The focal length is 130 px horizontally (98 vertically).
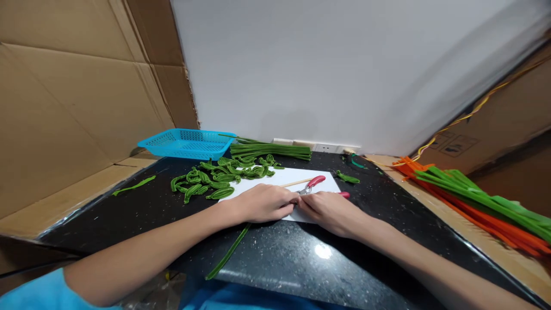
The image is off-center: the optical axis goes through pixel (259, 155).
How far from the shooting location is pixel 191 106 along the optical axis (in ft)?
1.64

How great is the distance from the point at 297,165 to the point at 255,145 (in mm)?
176

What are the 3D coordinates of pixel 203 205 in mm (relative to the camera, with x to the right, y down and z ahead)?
(-126, 150, 303)

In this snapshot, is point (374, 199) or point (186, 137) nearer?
point (374, 199)

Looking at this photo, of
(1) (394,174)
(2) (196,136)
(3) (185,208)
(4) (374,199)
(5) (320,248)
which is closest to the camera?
(5) (320,248)

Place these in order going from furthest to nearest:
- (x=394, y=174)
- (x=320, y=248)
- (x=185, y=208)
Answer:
(x=394, y=174)
(x=185, y=208)
(x=320, y=248)

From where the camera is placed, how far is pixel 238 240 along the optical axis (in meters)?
0.23

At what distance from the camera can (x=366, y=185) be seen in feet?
1.26

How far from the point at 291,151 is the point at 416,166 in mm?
380

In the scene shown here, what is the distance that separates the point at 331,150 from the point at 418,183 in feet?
0.88

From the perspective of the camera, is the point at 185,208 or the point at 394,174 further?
the point at 394,174

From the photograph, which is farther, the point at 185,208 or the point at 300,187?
the point at 300,187

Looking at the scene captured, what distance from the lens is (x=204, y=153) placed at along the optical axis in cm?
47.7

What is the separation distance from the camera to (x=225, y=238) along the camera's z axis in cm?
23.1

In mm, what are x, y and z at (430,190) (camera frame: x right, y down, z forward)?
(466, 128, 367)

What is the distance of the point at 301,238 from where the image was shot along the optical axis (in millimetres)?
240

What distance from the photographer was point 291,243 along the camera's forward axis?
0.23m

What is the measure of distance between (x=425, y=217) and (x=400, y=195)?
0.07 m

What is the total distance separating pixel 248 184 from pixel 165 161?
30.6cm

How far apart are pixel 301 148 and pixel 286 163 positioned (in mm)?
98

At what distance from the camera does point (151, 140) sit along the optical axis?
0.48 metres

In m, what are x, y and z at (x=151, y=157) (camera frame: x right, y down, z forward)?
(-0.371, 0.009, 0.461)

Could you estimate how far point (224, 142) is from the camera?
21.91 inches
